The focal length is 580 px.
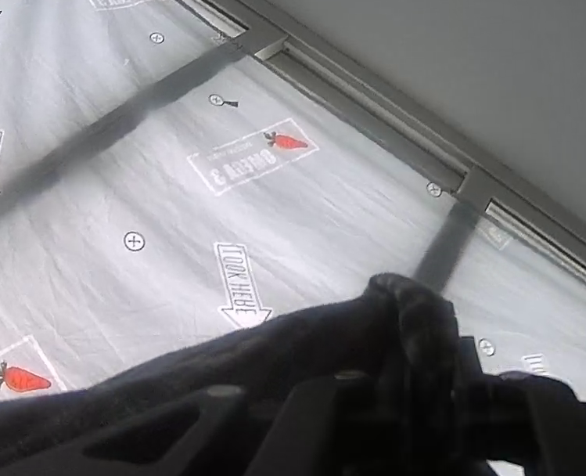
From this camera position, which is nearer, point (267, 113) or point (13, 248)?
point (13, 248)

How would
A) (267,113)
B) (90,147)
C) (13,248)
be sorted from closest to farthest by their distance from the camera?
(13,248), (90,147), (267,113)

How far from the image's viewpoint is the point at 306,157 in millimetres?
927

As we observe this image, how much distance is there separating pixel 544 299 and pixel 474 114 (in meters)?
0.373

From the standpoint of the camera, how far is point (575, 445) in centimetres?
6.8

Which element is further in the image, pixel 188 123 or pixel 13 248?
pixel 188 123

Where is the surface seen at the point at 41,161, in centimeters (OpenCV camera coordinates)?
(-35.6, -9.8, 75.5)

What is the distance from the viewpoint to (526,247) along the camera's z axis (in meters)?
0.965

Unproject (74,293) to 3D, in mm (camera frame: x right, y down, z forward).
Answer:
(-264, 67, 661)

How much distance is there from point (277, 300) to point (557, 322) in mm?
468

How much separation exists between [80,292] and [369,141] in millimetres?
567

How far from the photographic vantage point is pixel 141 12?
1.027 metres

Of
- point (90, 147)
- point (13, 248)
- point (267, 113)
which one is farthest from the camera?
point (267, 113)

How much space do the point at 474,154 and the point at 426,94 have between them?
14.9 centimetres

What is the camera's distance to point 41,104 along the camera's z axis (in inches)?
32.04

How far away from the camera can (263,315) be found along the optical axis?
2.388 ft

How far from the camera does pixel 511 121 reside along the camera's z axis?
1001 mm

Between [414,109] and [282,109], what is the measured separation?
27.1cm

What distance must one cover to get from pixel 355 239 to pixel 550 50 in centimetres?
46.4

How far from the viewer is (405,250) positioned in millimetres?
873

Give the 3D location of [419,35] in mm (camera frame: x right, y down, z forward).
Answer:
(222, -371, 1005)

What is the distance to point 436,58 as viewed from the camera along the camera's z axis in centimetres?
101.3

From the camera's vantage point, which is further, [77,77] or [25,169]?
[77,77]
